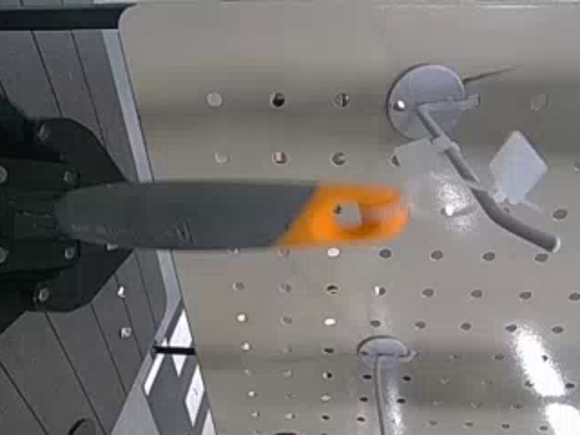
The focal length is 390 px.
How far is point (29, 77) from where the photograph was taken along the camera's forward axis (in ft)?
1.636

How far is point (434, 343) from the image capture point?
262 mm

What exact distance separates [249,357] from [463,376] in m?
0.155

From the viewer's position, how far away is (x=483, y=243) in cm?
21.4

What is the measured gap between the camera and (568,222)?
0.665 ft

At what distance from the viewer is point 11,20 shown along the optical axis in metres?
0.173

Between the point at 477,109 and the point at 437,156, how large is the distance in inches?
2.36

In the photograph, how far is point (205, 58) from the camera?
17.3cm

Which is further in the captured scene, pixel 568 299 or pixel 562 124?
pixel 568 299

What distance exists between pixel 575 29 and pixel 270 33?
0.122 metres

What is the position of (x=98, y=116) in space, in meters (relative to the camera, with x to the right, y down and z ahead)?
(-0.313, -0.165, 0.648)

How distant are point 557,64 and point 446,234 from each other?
0.093 meters

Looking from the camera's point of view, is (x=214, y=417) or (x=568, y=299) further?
(x=214, y=417)

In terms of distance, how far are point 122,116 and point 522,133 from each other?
69.4 centimetres

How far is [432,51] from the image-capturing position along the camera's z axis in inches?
6.45

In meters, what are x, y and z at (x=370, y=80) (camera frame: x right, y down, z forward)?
(0.035, -0.060, 0.172)

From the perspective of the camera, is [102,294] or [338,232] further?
[102,294]

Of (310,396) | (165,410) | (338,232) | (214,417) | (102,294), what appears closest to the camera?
(338,232)

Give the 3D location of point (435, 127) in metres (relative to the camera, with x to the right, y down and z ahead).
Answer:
(0.058, -0.036, 0.156)

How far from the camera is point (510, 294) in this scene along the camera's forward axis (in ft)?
0.764

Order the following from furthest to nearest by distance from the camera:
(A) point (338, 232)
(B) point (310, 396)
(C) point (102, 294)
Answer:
(C) point (102, 294)
(B) point (310, 396)
(A) point (338, 232)

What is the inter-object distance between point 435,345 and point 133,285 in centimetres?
65.1

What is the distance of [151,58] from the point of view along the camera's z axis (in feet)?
0.573
